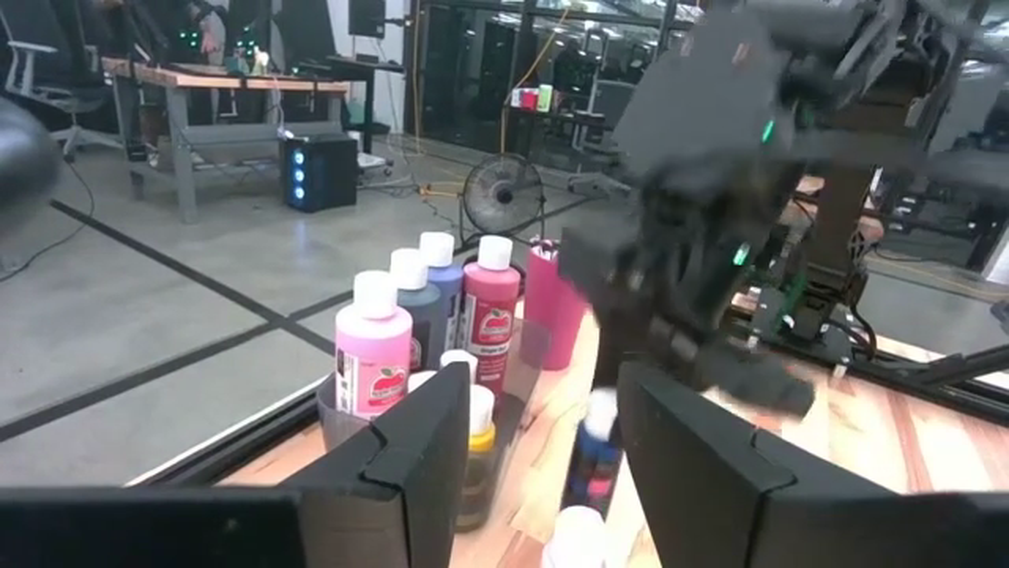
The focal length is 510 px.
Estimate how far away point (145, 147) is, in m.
3.26
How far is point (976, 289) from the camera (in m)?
3.60
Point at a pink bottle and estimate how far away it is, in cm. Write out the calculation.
Pixel: (372, 321)
Opposite edges: (336, 345), (410, 345)
Apparent size = 410 - 336 = 74 px
Real size ≈ 4.6 cm
Distance = focal length × real size / apparent size = 510 × 4.6 / 74 = 31.7 cm
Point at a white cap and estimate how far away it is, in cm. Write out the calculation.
Pixel: (372, 281)
Opposite edges: (375, 270), (375, 317)
Apparent size = 317 - 270 = 47 px
Real size ≈ 3.1 cm
Distance = focal length × real size / apparent size = 510 × 3.1 / 47 = 33.6 cm
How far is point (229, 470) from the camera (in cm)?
37.3
